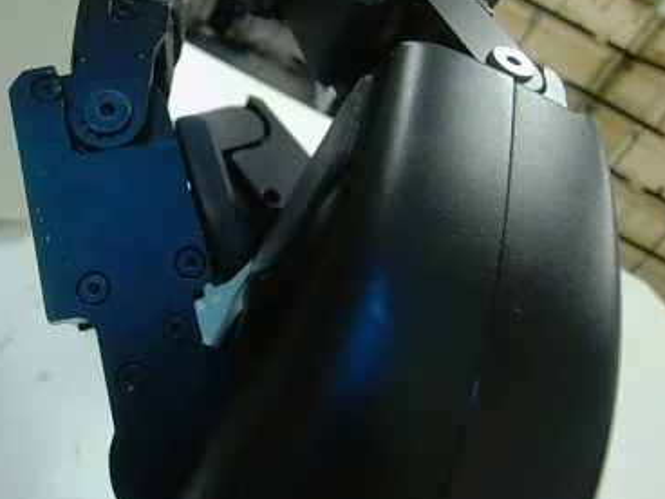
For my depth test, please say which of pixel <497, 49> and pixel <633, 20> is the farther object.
pixel <633, 20>
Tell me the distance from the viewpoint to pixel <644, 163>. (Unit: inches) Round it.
107
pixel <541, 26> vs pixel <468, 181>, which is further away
pixel <541, 26>
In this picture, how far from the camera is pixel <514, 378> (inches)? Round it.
2
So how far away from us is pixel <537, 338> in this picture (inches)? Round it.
2
